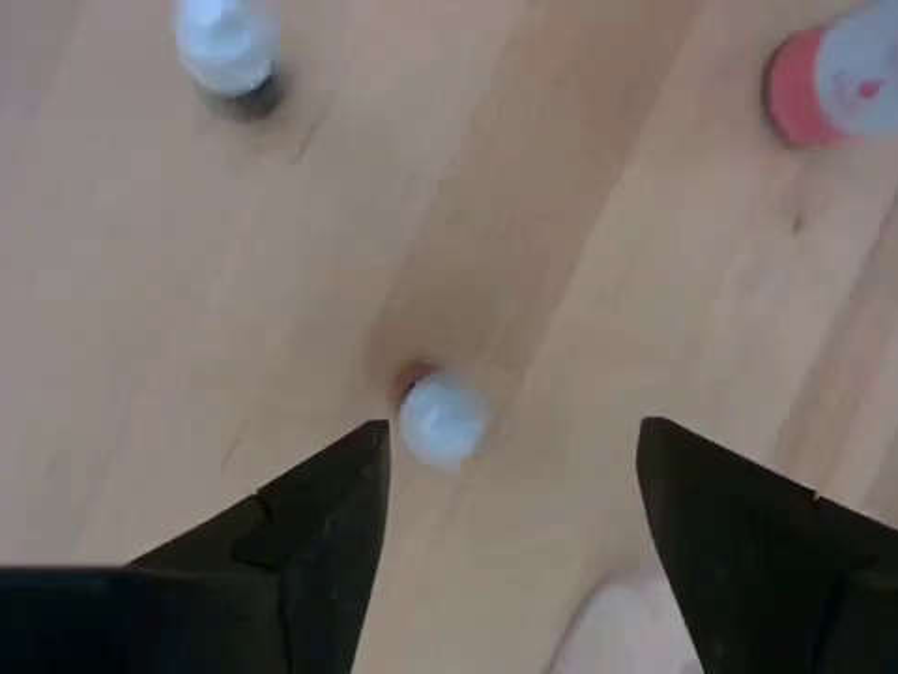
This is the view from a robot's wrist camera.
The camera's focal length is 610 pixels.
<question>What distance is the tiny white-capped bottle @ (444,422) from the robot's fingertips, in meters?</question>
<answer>0.031 m</answer>
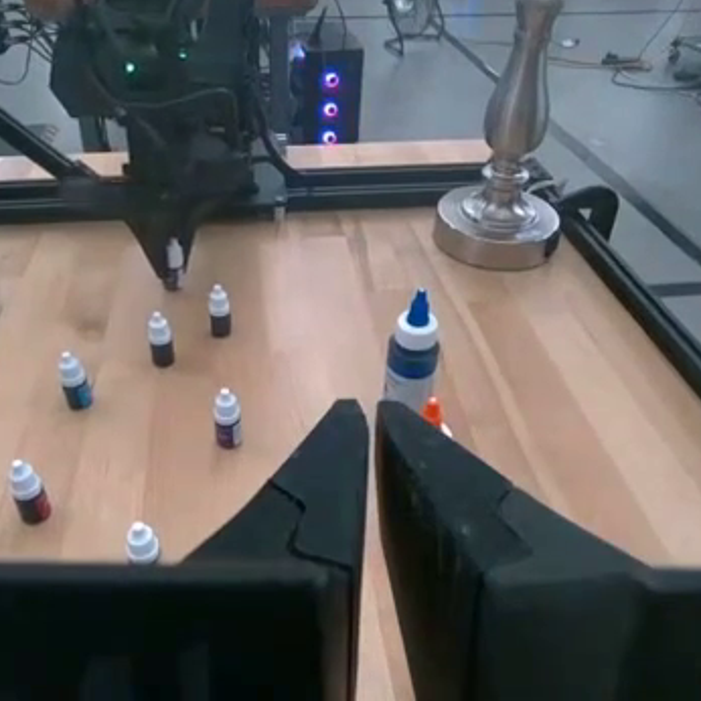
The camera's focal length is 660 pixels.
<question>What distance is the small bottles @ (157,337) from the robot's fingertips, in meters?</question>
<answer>0.442 m</answer>
